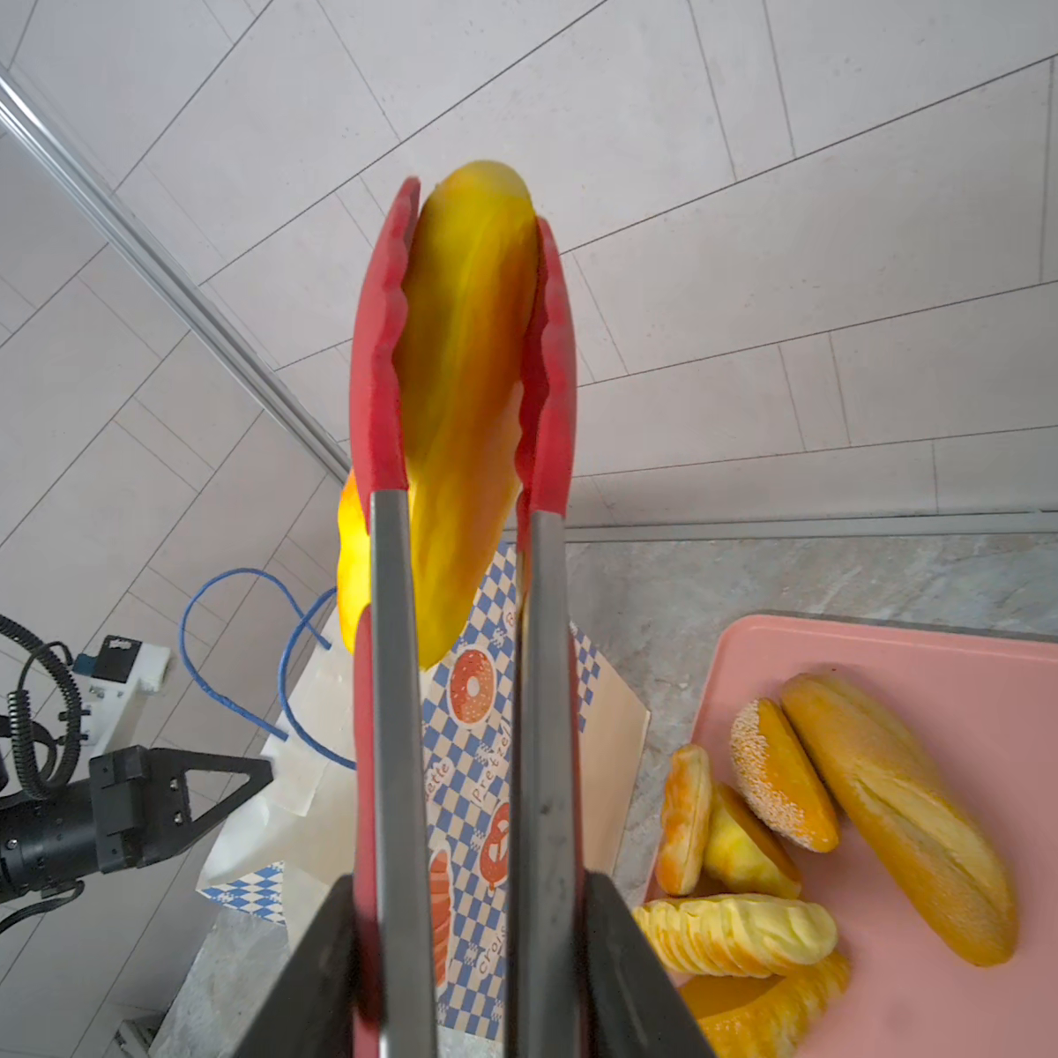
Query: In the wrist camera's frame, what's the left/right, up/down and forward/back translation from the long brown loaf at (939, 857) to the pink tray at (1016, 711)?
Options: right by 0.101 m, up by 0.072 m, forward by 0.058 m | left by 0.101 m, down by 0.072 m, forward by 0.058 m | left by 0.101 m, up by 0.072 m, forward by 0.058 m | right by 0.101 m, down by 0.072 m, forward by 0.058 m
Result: right by 0.101 m, up by 0.072 m, forward by 0.058 m
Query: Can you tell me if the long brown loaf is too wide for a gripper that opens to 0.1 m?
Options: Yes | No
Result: No
